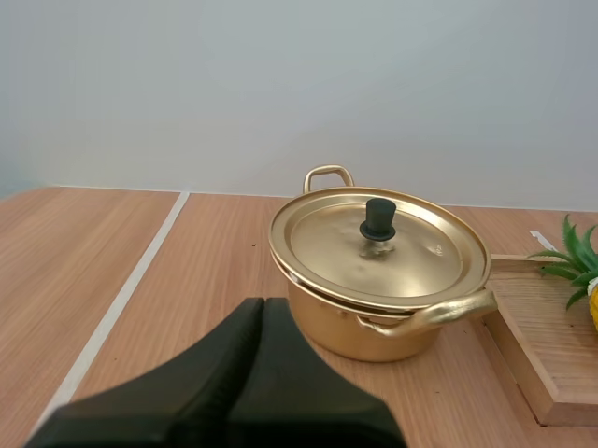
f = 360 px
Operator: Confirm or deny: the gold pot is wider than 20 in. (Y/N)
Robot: N
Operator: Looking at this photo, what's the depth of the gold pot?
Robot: 8.7 in
